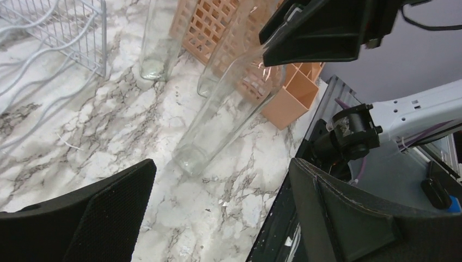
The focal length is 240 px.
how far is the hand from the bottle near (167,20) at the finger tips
roughly 267 mm
